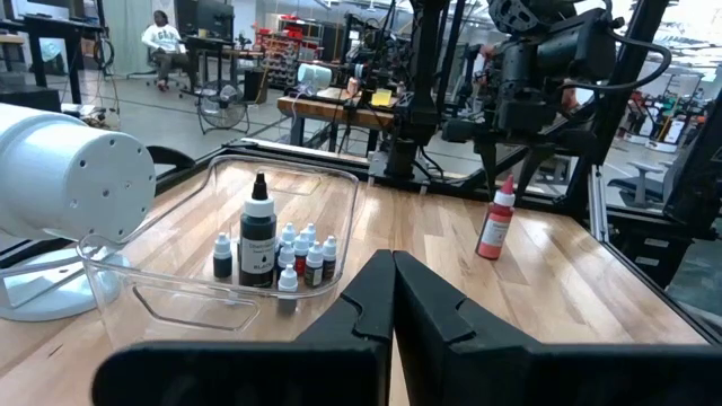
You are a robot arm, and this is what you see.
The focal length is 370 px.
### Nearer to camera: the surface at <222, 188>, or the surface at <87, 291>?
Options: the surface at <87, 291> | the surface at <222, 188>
the surface at <87, 291>

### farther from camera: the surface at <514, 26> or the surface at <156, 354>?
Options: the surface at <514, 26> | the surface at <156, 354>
the surface at <514, 26>

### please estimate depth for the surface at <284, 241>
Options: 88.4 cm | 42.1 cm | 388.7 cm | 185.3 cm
42.1 cm

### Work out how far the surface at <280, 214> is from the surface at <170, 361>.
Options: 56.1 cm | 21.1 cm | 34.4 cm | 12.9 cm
56.1 cm

